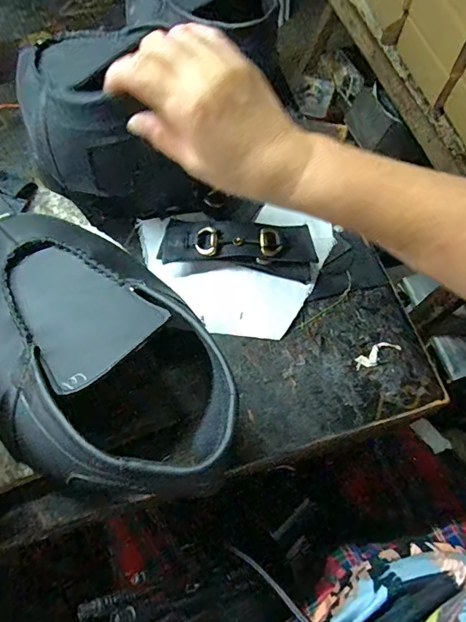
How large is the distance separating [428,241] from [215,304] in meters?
0.174

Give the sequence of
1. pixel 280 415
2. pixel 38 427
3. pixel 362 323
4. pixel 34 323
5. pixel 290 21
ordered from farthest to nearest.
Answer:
pixel 290 21, pixel 362 323, pixel 280 415, pixel 34 323, pixel 38 427

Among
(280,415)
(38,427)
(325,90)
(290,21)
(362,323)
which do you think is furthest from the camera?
(290,21)

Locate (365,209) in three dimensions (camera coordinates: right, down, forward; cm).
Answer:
(8.6, -6.5, 28.8)

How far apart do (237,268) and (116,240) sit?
0.374 ft

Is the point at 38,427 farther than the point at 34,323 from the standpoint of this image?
No

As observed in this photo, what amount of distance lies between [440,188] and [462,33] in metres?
0.747

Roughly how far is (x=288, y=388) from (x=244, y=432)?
0.050 metres

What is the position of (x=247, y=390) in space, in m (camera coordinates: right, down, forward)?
(0.012, 0.064, 0.357)

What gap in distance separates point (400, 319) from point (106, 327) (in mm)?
246

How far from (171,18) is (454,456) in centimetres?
90.6

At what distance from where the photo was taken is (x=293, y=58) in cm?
137.3

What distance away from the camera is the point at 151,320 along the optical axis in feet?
0.966

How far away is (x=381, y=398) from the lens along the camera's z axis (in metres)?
0.356

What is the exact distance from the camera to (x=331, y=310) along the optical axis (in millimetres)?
389

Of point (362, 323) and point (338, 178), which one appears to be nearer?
point (338, 178)

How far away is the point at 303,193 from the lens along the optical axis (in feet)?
0.940

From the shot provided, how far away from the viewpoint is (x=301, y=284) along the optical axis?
0.391 metres

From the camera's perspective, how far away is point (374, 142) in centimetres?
116.7

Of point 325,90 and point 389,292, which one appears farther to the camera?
point 325,90

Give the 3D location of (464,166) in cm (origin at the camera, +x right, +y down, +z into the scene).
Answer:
(48.0, -29.9, 92.6)

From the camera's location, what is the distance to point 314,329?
380mm

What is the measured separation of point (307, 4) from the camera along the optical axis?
181.2 centimetres
